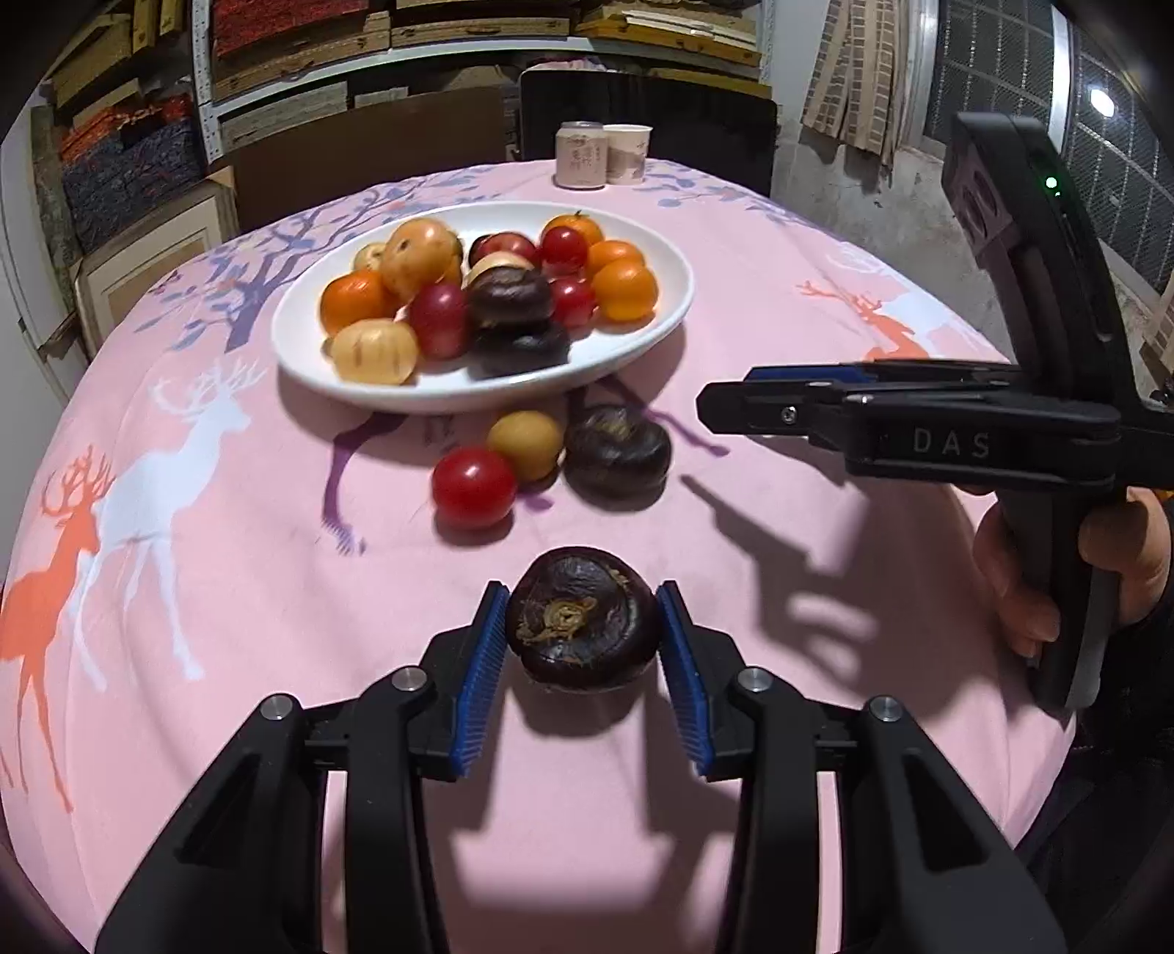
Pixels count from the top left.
Check whether the width of the red fruit at [472, 487] is under 0.019 metres. Answer: no
Not the pixel distance, the real one: how far is the paper cup at [626, 152] from the dark purple mangosteen at [580, 627]? Answer: 0.593 metres
Of the paper cup and the dark purple mangosteen, which has the smaller depth? Answer: the dark purple mangosteen
From the camera's point of view, which is nearer: the round table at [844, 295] or the can? Answer: the round table
